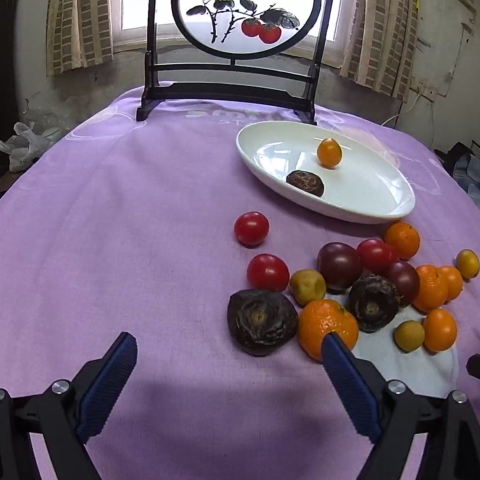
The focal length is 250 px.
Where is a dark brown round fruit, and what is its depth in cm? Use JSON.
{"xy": [339, 266], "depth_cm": 17.9}
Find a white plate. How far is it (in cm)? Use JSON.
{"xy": [366, 190], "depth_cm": 29.7}
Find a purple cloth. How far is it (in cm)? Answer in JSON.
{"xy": [113, 236], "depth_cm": 20.8}
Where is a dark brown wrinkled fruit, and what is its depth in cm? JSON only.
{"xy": [262, 319], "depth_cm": 15.2}
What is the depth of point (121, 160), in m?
0.29
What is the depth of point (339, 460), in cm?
11.3
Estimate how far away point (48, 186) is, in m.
0.24
